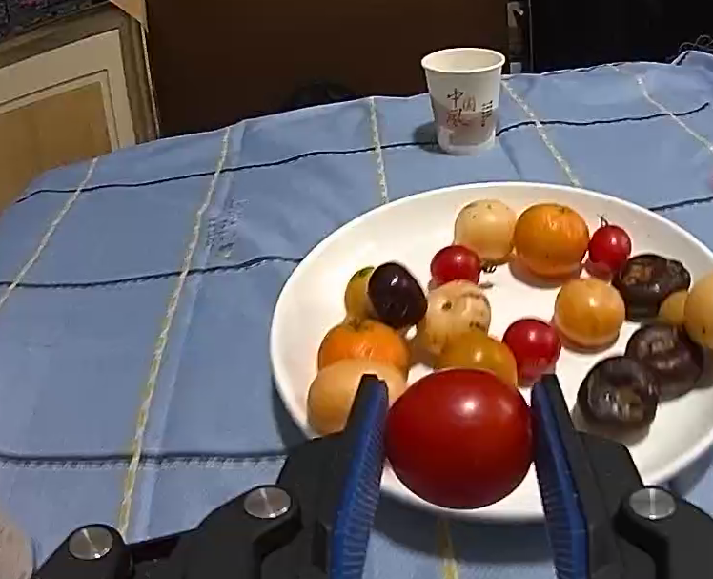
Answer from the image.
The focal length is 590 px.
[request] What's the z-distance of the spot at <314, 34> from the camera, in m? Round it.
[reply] 1.19m
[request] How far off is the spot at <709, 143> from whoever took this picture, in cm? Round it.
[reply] 47cm
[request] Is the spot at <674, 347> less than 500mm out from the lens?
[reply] yes
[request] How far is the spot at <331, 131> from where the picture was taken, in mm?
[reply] 574mm
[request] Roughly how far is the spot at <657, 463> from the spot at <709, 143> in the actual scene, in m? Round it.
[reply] 0.39m
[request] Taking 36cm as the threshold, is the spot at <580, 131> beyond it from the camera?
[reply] yes
